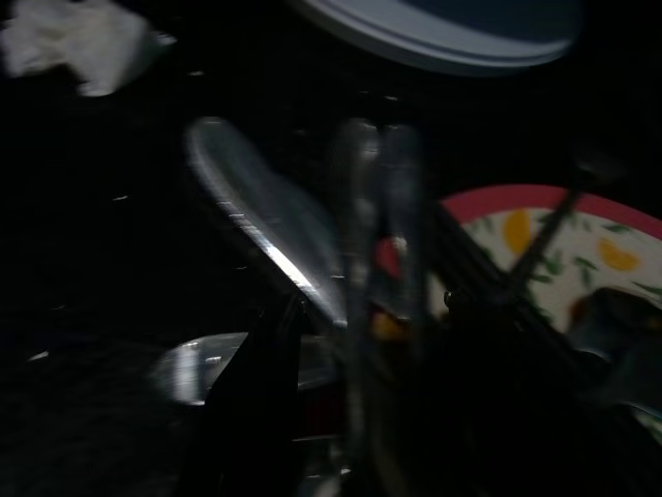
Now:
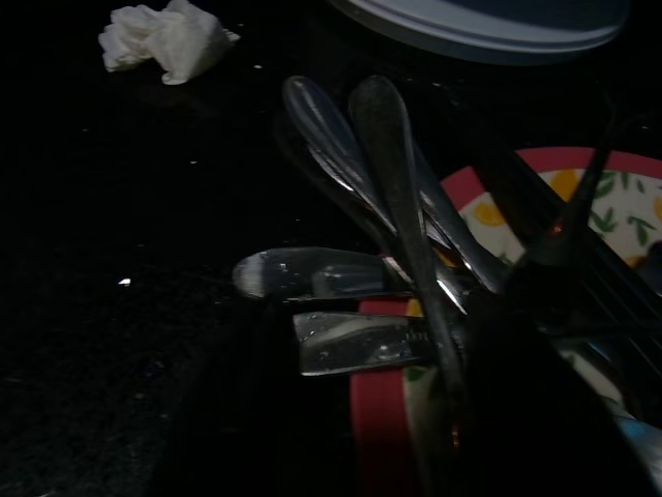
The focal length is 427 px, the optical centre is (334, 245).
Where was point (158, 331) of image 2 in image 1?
[82, 417]
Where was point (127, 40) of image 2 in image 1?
[37, 40]
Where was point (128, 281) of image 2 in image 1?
[45, 354]
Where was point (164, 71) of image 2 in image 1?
[85, 81]
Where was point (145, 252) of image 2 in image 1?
[64, 316]
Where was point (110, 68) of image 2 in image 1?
[15, 73]
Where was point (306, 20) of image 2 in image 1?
[252, 17]
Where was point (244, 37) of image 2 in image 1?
[181, 40]
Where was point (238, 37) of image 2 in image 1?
[173, 41]
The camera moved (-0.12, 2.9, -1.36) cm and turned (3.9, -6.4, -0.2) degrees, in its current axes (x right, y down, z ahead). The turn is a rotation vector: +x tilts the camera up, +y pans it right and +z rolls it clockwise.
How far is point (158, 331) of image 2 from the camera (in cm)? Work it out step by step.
Match in image 1: (82, 417)
Lens distortion: small
With the camera's turn undone = (82, 417) rotated by (-3.9, 6.4, 0.2) degrees = (136, 440)
Disparity in y = 440 - 331 = 109 px
Pixels from centre = 440 - 245 = 195 px
Depth = (focal length * move down - pixels from centre * move ahead) / disparity = (427 * 2.9 - 195 * (-1.36)) / 109 = (1238.3 - (-265.2)) / 109 = 1503.5 / 109 = 13.8 cm
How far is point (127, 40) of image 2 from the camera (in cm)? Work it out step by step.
Match in image 1: (37, 40)
Lens distortion: small
With the camera's turn undone = (37, 40) rotated by (-3.9, 6.4, 0.2) degrees = (111, 86)
Disparity in y = 86 - 40 = 46 px
Pixels from centre = 86 - 245 = -159 px
Depth = (focal length * move down - pixels from centre * move ahead) / disparity = (427 * 2.9 - (-159) * (-1.36)) / 46 = (1238.3 - 216.24) / 46 = 1022.06 / 46 = 22.2 cm
